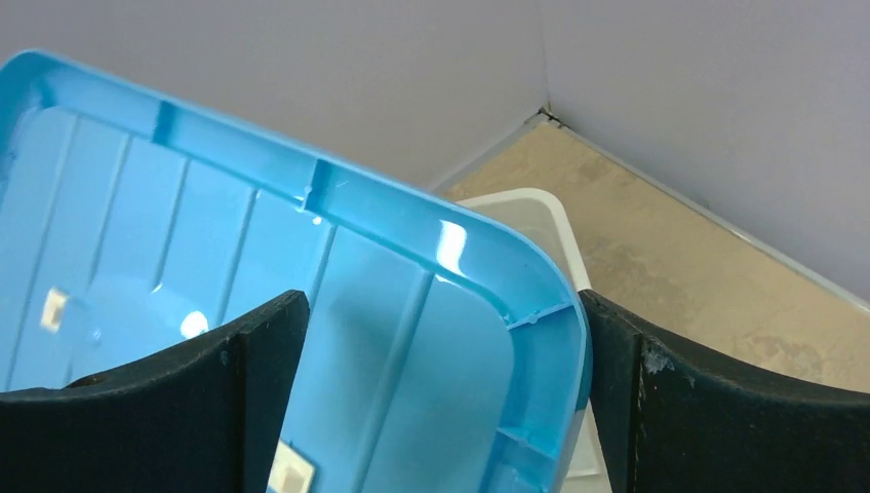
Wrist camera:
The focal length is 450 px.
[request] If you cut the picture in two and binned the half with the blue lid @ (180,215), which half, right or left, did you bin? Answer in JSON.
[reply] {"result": "left"}
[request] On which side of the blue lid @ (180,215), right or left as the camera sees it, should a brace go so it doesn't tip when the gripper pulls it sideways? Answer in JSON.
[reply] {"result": "right"}
